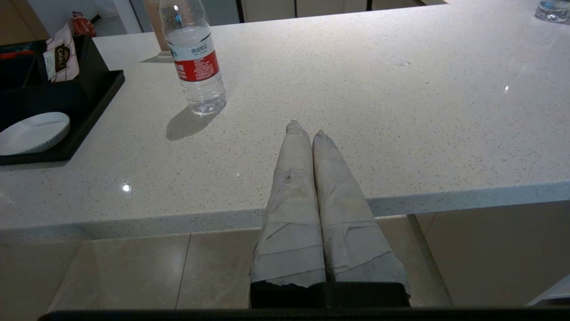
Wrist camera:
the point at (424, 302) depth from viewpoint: 1.050 meters.
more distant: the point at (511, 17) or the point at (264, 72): The point at (511, 17).
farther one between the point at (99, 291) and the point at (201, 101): The point at (99, 291).
